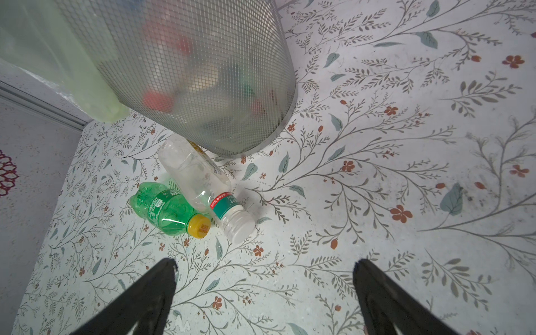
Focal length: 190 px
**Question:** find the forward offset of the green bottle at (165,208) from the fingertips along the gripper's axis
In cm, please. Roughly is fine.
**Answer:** 16 centimeters

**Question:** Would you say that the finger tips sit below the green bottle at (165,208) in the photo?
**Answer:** Yes

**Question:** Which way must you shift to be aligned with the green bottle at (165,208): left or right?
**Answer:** Left

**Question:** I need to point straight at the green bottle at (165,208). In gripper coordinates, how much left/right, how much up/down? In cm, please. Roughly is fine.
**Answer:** 15 centimeters left and 10 centimeters down

